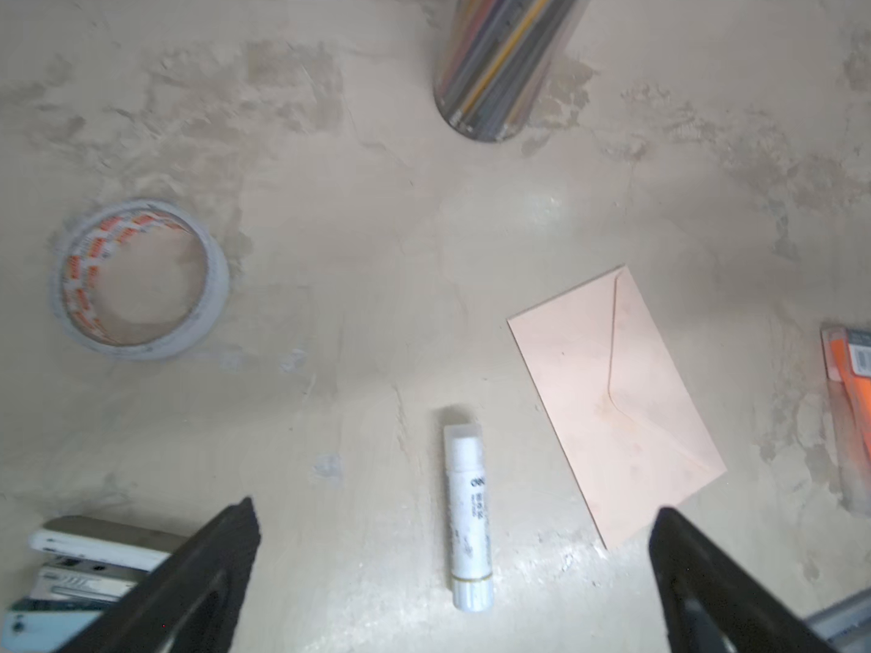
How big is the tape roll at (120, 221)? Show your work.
True span ≈ 9.4 cm
Opposite edges: (140, 200), (140, 359)
Apparent span = 359 - 200 = 159 px
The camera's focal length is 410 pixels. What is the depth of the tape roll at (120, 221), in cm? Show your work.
Distance = focal length * true span / apparent span = 410 * 9.4 / 159 = 24.2 cm
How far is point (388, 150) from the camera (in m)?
0.323
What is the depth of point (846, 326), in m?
0.359
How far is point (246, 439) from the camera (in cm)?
25.7
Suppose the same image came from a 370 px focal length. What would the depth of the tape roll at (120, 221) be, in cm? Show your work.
Distance = focal length * true span / apparent span = 370 * 9.4 / 159 = 21.9 cm
